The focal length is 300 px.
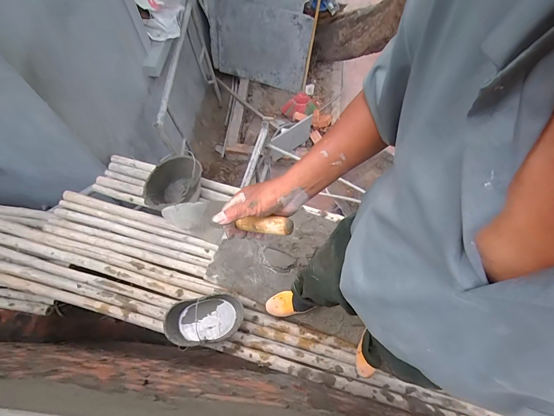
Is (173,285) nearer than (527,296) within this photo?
No

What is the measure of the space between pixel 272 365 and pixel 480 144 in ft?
4.432

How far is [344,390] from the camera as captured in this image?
1256mm

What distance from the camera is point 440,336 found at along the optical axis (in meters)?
0.281

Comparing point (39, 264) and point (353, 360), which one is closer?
point (353, 360)

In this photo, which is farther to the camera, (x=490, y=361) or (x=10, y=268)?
(x=10, y=268)

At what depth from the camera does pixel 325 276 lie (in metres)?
0.723

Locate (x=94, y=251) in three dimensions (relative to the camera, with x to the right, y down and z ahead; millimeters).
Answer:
(-906, 217, 1497)

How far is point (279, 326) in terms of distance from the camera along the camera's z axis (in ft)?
4.528

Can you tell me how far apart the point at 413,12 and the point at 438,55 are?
0.059 m

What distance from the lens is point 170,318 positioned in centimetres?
119.0

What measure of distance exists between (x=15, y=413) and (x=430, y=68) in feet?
2.011

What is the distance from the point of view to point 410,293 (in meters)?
0.291

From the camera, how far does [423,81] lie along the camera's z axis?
25.1 centimetres

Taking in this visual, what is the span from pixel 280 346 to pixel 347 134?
1.157m

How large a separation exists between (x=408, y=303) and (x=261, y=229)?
0.248m

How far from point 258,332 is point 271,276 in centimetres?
25.2

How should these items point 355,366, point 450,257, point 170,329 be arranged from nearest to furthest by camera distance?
point 450,257, point 170,329, point 355,366

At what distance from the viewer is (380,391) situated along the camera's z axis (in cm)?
127.0

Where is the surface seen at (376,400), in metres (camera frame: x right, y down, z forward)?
(0.415, 0.803, 1.247)

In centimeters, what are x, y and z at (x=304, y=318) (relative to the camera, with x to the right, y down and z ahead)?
(12.5, 49.5, 134.6)

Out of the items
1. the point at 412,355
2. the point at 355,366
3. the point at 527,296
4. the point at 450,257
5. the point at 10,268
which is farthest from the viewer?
the point at 10,268

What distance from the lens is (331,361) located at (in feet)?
4.302
